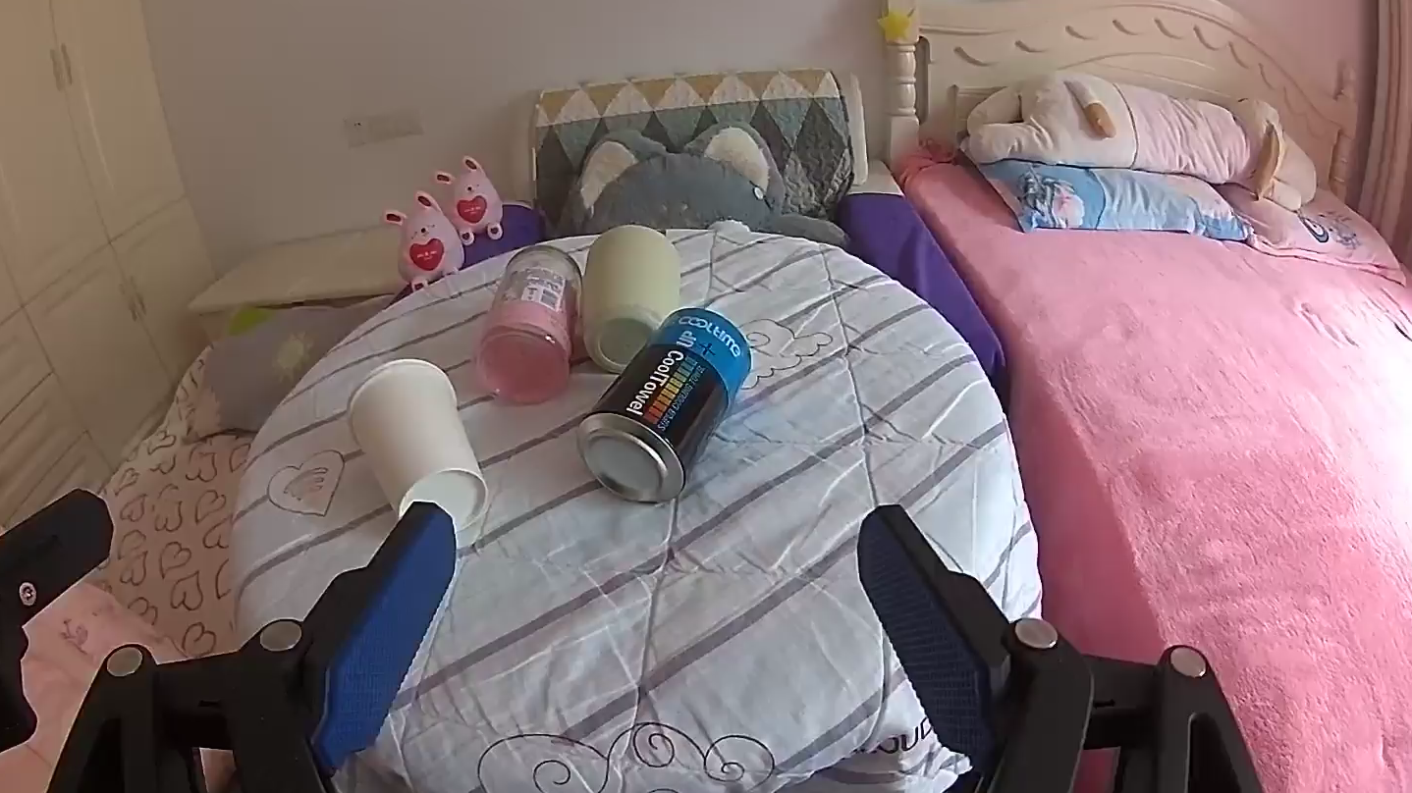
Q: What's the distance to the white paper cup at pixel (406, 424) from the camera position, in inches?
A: 12.6 in.
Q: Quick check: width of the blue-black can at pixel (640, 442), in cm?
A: 5.8 cm.
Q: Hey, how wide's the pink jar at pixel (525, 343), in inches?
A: 2.4 in.
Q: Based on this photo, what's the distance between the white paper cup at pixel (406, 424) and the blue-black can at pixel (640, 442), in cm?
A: 13.4 cm.
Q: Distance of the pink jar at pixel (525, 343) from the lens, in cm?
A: 40.2 cm.
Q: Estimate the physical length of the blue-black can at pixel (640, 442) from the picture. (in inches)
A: 4.9 in.
